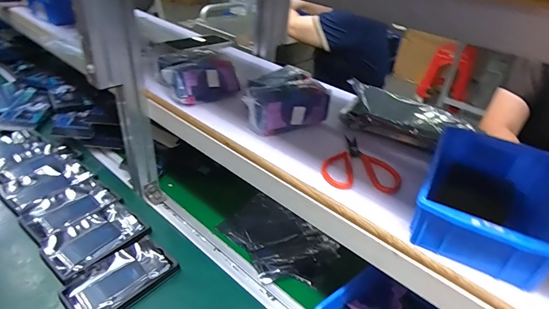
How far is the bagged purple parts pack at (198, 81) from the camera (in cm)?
64.8
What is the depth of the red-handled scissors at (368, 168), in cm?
50.7
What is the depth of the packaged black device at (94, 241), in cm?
63.9
